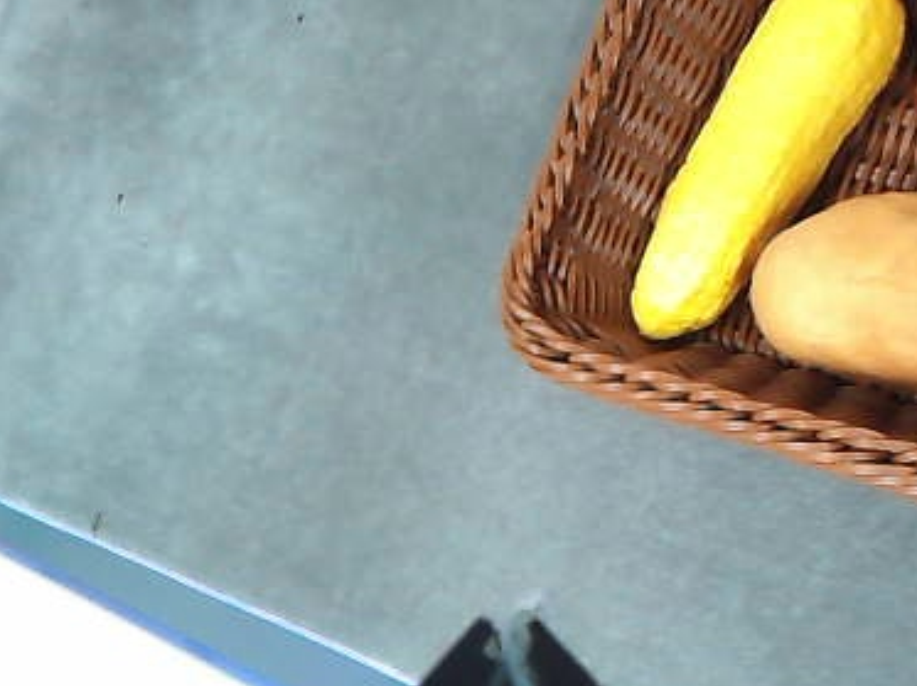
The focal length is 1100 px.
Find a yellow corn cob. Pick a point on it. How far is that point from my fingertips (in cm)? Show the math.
Where the fingertips would meet: pixel (520, 640), depth ≈ 13.4 cm
Yellow corn cob: pixel (822, 55), depth ≈ 33.7 cm
Forward = object depth − fingertip depth = 33.7 − 13.4 = 20.3 cm
Right of the fingertips ≈ 9.1 cm
Down from the fingertips ≈ -13.9 cm
Total distance = √(forward² + right² + down²) = √(20.3² + 9.1² + (-13.9)²) = 26.2 cm
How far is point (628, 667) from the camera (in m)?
0.381
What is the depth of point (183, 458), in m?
0.483
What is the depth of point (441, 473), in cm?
42.8
